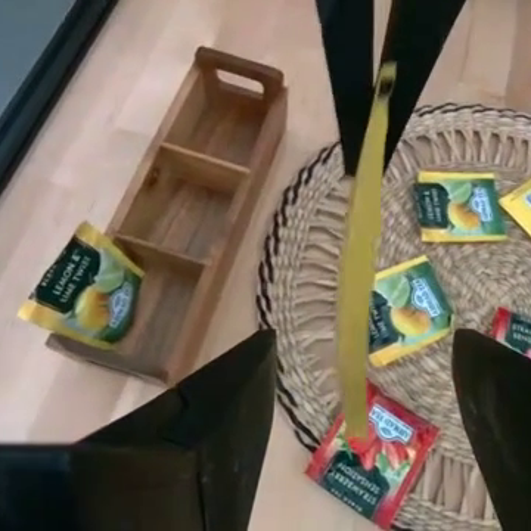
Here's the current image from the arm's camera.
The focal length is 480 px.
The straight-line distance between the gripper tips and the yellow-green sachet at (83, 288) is 0.249 metres.
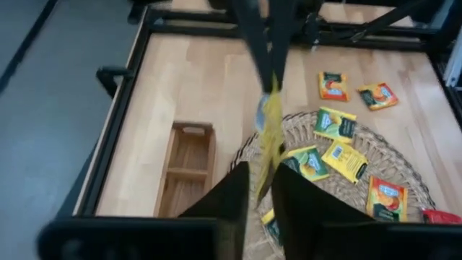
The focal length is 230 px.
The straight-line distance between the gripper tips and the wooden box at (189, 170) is 0.330 metres.
